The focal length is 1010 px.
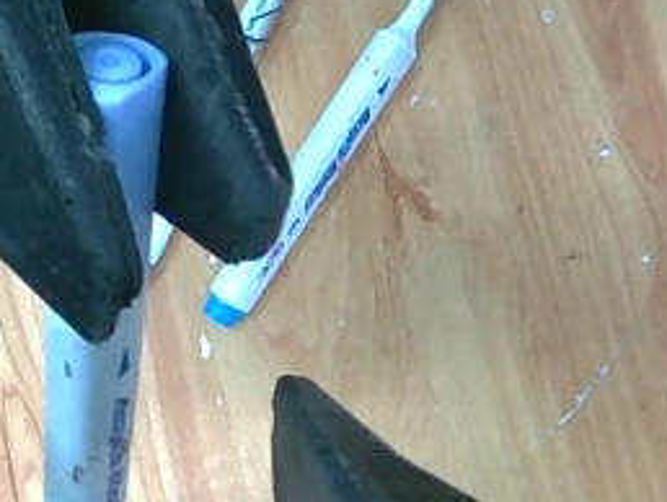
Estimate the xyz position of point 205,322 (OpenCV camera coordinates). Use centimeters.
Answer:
(-3.7, 2.1, 29.2)

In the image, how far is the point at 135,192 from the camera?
105 mm

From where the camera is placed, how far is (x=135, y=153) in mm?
103

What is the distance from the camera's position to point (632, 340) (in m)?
0.280

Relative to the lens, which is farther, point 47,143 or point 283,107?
point 283,107

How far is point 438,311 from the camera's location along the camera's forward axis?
0.936 feet

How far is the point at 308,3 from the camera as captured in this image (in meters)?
0.293

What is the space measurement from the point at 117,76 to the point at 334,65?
19.6 centimetres

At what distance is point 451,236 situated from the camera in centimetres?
28.6

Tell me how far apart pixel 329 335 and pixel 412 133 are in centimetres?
6.0

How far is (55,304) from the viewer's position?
10.9 centimetres

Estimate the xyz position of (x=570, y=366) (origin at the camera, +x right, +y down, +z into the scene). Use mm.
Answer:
(61, 30, 281)

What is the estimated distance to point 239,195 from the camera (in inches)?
4.27

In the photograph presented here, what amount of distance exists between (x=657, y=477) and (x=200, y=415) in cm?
12.2

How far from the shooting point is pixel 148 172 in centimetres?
10.6

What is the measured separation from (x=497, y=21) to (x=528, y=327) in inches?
3.26

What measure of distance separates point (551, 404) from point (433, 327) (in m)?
0.036

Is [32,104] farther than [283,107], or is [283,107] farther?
[283,107]

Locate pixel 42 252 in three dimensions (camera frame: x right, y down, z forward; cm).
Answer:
(-3.1, 0.0, 10.6)
